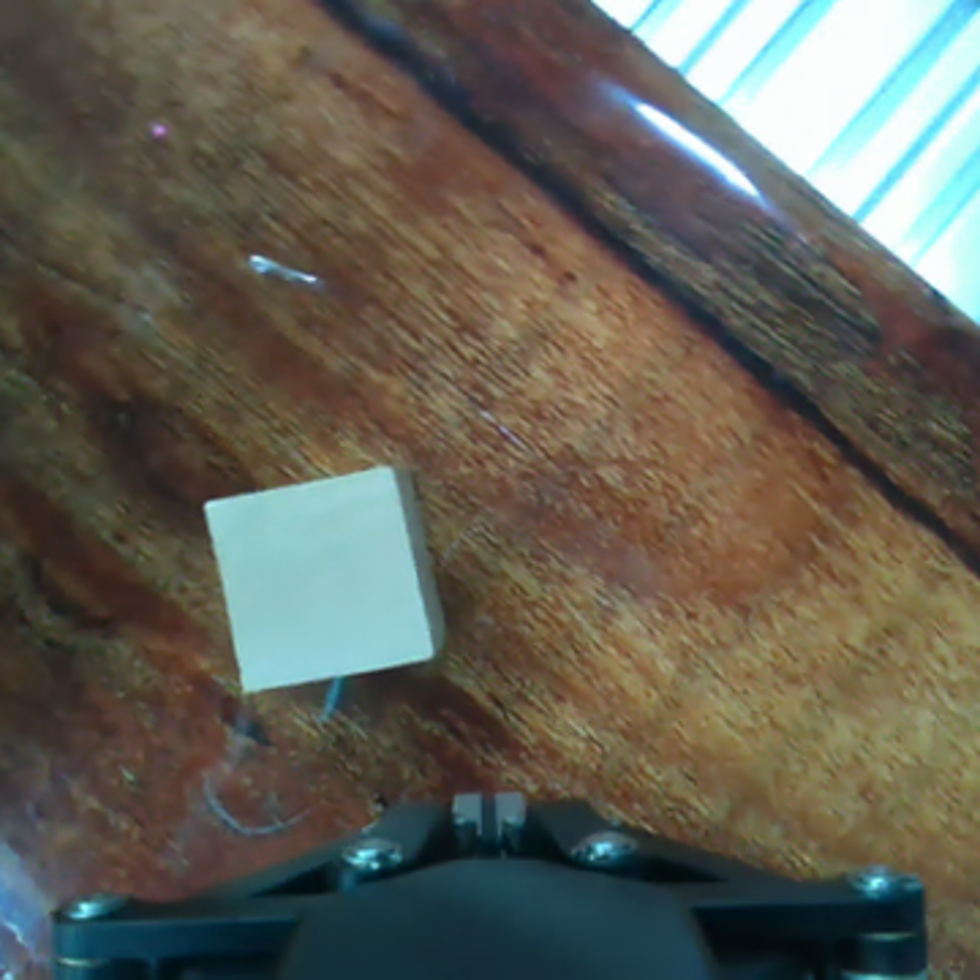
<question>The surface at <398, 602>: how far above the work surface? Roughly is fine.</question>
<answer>Approximately 6 cm.</answer>
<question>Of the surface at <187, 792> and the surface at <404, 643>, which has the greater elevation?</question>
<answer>The surface at <404, 643>.</answer>
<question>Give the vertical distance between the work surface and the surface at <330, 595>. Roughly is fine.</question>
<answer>Approximately 6 cm.</answer>
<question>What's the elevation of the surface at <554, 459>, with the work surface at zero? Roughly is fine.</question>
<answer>Approximately 0 cm.</answer>
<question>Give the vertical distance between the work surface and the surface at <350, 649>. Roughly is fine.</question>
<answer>Approximately 6 cm.</answer>
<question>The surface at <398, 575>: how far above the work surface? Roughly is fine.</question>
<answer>Approximately 6 cm.</answer>
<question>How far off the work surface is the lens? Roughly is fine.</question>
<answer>Approximately 43 cm.</answer>
